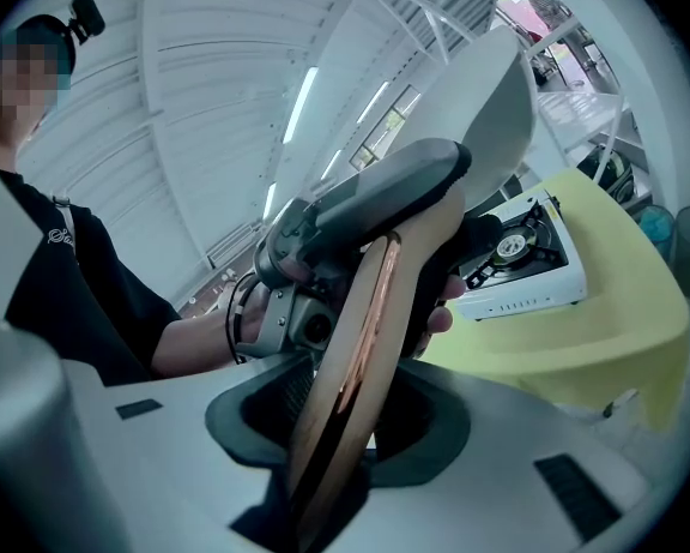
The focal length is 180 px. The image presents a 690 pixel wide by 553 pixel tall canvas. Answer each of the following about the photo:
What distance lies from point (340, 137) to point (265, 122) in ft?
9.218

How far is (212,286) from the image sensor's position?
3.945 meters

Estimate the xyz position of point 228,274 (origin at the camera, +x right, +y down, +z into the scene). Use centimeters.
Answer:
(-296.9, -3.2, 413.7)

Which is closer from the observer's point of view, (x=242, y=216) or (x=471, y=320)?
(x=471, y=320)

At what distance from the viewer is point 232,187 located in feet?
9.100

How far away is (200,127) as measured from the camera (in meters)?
1.295

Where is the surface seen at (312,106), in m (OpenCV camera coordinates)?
(-0.578, -3.084, 2.489)

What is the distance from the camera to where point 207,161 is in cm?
179.3

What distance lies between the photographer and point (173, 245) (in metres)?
2.362

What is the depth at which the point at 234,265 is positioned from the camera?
4.234 metres

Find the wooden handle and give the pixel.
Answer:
(358, 342)

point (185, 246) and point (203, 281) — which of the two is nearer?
point (185, 246)

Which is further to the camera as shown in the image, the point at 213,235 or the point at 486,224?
the point at 213,235

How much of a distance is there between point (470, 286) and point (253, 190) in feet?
14.067

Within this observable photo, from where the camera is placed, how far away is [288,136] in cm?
222.4

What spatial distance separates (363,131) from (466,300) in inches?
248.96

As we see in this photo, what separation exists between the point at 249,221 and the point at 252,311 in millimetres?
5028

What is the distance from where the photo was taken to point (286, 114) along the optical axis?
2235 millimetres
